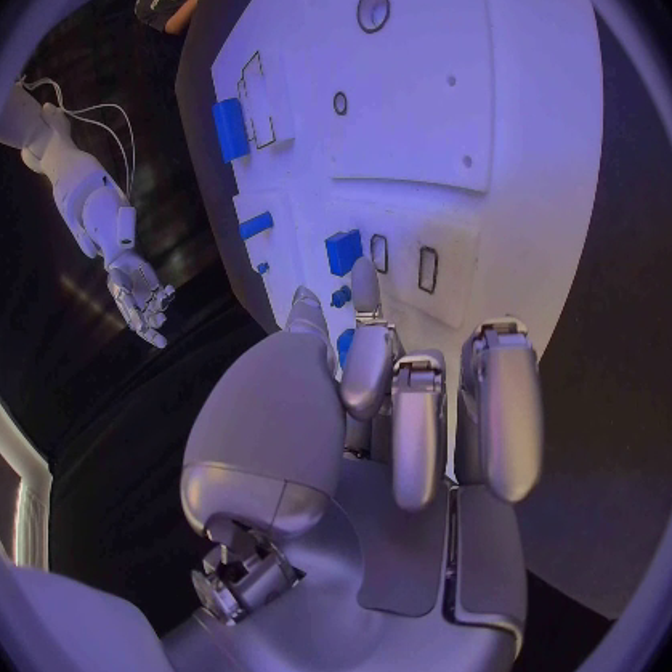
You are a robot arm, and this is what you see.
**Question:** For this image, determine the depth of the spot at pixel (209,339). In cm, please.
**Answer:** 101.0 cm

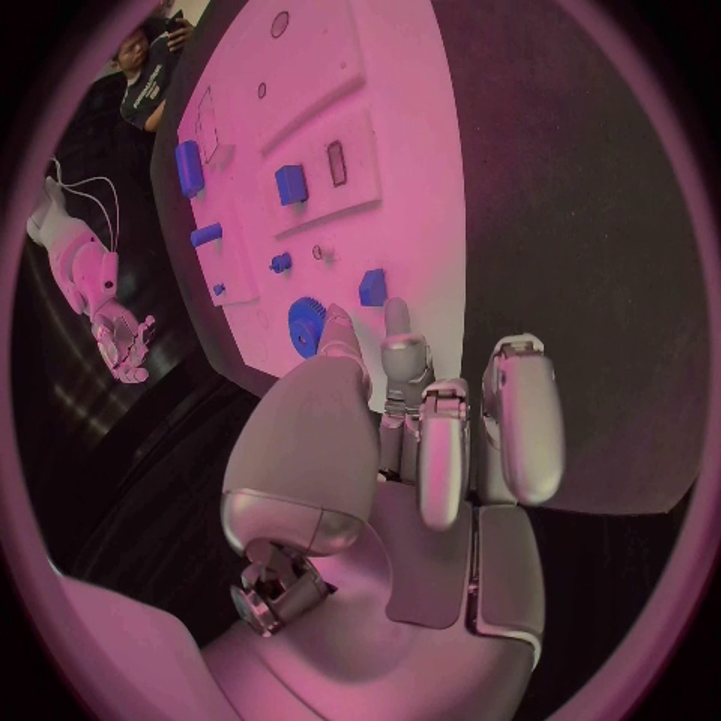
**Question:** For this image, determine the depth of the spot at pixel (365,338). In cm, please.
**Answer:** 17.7 cm

